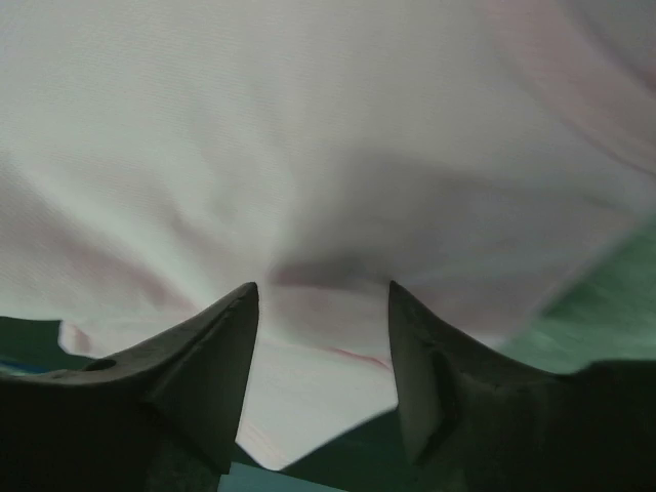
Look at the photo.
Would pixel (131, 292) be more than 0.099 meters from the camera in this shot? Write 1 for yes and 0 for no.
1

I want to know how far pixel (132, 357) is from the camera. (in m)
Its depth is about 0.082 meters.

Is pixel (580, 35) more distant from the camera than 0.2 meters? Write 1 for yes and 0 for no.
0

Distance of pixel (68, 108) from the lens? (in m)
I'd say 0.140 meters.

